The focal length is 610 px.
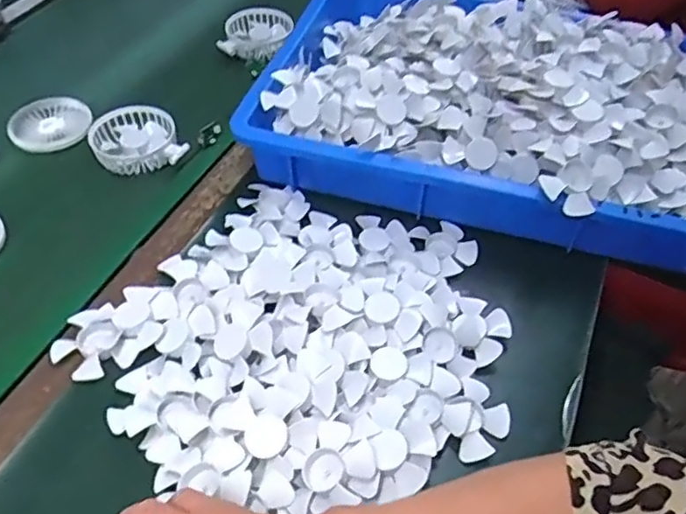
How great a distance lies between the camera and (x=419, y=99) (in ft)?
2.115

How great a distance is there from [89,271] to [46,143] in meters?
0.205

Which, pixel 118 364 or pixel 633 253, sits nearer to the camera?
pixel 118 364

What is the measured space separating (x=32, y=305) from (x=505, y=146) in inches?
18.52

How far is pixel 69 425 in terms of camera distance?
1.645 ft

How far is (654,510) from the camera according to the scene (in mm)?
333

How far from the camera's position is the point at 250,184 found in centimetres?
67.3

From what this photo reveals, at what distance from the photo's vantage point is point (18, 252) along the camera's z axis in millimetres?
626

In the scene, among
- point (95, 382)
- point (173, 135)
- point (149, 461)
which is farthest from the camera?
point (173, 135)

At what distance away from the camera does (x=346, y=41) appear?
2.529ft

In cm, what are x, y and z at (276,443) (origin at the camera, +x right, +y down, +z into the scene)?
(-4.9, 14.0, 46.3)

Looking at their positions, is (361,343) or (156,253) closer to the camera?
(361,343)

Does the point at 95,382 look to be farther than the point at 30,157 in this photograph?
No

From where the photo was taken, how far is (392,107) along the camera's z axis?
62.6 centimetres

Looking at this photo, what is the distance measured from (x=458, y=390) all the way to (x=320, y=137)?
28.5 cm

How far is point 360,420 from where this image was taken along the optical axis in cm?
47.2

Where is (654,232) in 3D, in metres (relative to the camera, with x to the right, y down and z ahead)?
(0.294, -0.024, 0.560)

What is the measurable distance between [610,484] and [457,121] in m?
0.395

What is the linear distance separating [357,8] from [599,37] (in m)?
0.334

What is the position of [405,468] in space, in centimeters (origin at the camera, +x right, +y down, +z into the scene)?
(4.7, 15.7, 44.9)

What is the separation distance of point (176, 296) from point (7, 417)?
0.520 ft

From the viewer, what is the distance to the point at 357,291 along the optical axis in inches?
21.79

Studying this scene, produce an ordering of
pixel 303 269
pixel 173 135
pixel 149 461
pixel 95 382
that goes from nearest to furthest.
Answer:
pixel 149 461, pixel 95 382, pixel 303 269, pixel 173 135
